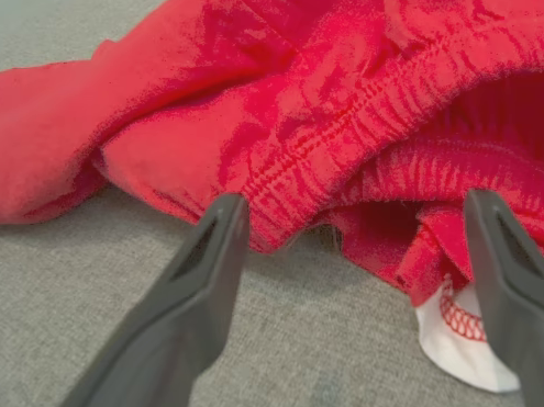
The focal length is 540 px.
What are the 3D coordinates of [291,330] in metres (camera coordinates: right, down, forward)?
(0.006, 0.036, 0.158)

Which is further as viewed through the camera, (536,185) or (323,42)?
(323,42)

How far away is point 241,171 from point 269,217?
18 mm

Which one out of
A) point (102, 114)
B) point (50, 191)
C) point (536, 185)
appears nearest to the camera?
point (536, 185)

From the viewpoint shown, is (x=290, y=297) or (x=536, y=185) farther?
(x=290, y=297)

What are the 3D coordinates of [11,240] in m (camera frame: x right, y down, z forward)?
(-0.107, 0.015, 0.240)

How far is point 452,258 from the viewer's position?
13.0 cm

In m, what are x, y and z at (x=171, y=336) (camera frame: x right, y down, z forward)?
(-0.014, 0.018, 0.080)

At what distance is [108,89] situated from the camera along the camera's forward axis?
19.0 cm

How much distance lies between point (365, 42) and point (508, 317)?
0.088 metres

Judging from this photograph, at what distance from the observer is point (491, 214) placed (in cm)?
9.2

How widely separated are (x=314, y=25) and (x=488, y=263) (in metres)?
0.101

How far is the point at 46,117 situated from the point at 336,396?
5.81 inches

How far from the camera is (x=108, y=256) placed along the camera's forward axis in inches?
8.24

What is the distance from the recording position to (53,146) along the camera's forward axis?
204mm

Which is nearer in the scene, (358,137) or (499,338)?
(499,338)

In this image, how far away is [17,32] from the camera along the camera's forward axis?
43.6cm

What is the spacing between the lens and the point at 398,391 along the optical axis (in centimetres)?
13.5

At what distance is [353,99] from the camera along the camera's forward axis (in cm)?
13.3

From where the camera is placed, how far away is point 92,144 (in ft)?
0.638

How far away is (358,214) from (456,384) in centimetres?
5.3

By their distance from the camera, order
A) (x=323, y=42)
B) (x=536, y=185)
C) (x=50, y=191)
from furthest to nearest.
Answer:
1. (x=50, y=191)
2. (x=323, y=42)
3. (x=536, y=185)
